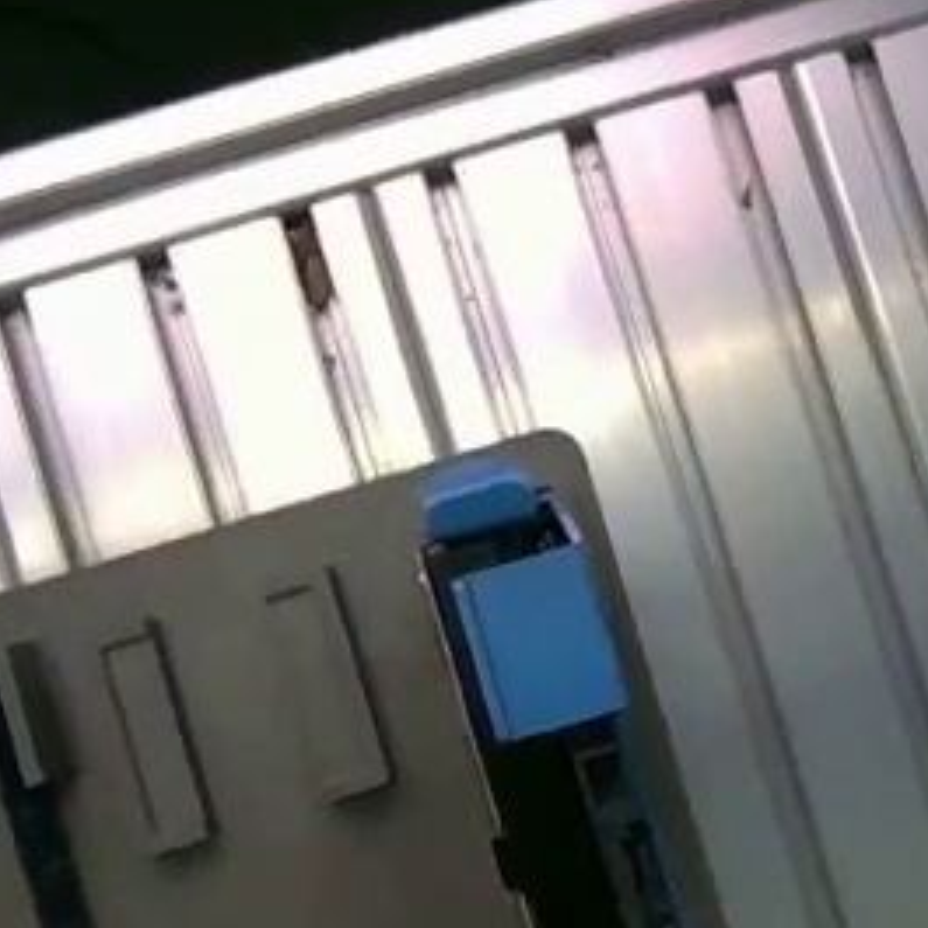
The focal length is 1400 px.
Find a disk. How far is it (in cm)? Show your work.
Position in the image: (597, 863)
Opposite edges: (499, 859), (652, 821)
Span in pixels = √((652 − 499)² + (859 − 821)²) = 158 px
Real span ≈ 2.4 cm
Depth = focal length × real span ÷ span in pixels = 1400 × 2.4 ÷ 158 = 21.3 cm
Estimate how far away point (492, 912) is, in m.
0.36
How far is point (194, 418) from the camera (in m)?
0.37
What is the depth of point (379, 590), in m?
0.36
